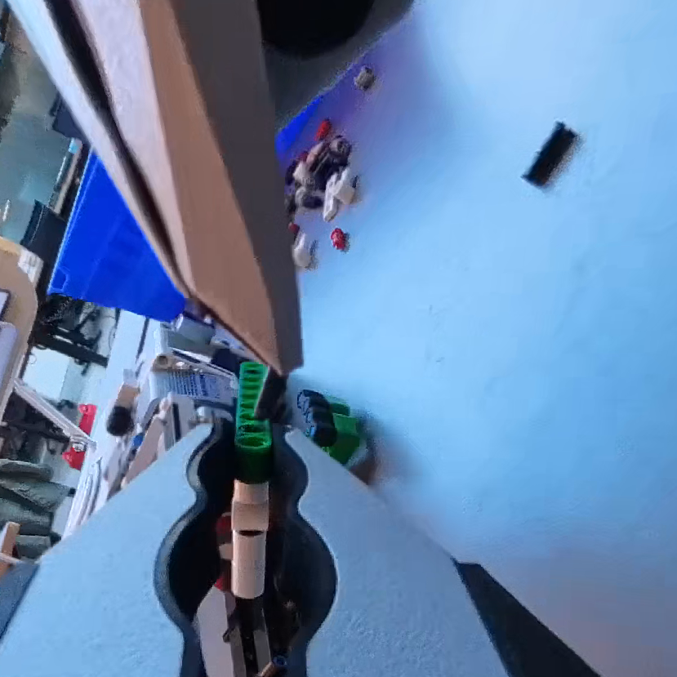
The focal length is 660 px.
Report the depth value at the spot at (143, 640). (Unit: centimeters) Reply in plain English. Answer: The spot at (143, 640) is at a depth of 7.3 centimeters.
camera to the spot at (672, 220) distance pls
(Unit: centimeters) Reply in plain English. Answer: Relative to the camera, the spot at (672, 220) sits at a depth of 16.9 centimeters.
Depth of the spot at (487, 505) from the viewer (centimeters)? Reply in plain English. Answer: The depth of the spot at (487, 505) is 17.2 centimeters.
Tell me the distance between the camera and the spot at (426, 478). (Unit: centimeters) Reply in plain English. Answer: The distance between the camera and the spot at (426, 478) comes out to 19.7 centimeters.
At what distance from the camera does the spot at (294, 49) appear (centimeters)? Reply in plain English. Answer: The range from the camera to the spot at (294, 49) is 11.7 centimeters.
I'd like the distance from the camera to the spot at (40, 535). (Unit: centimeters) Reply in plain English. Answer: The distance between the lens and the spot at (40, 535) is 333.2 centimeters.
